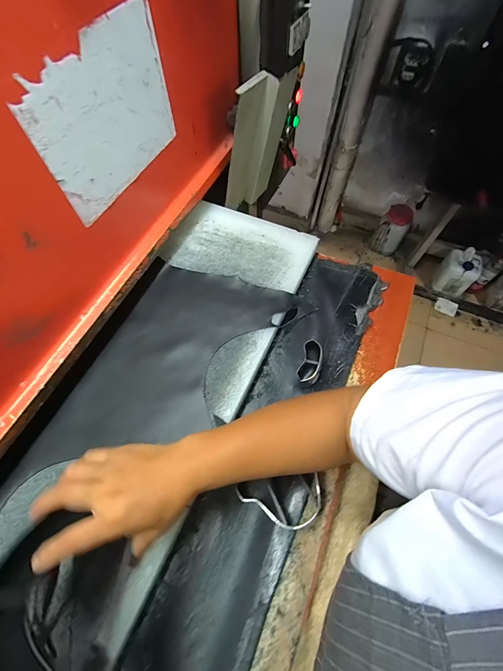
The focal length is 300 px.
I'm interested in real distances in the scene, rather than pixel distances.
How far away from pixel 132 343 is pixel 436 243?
1.866 metres

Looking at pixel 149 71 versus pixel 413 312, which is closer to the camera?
pixel 149 71

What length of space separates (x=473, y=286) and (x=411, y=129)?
0.921 meters

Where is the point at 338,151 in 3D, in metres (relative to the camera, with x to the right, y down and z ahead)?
(0.464, -0.983, 1.592)

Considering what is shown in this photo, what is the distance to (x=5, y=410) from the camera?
0.396 m

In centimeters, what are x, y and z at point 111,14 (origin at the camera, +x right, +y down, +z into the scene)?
(-15.9, -36.4, 33.8)

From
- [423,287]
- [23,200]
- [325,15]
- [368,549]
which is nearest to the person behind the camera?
[368,549]

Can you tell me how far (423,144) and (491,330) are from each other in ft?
3.591

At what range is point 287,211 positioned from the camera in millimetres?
1970

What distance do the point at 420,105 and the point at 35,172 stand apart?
1.653 m

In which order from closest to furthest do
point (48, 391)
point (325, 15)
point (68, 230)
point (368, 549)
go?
point (368, 549) < point (68, 230) < point (48, 391) < point (325, 15)

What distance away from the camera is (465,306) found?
1.801 meters

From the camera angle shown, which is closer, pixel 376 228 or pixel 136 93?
pixel 136 93

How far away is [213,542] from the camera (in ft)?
1.369

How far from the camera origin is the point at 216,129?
2.100 ft

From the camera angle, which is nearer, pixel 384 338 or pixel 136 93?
pixel 136 93

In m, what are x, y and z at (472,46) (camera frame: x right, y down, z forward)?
(0.841, -1.100, 1.131)

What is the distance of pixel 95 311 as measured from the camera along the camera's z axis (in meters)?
0.469

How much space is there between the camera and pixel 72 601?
363mm

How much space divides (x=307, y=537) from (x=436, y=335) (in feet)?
5.523

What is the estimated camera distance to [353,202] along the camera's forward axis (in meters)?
1.922

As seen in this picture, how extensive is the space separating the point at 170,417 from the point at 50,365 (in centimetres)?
18.6

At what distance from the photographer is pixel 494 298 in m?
1.712
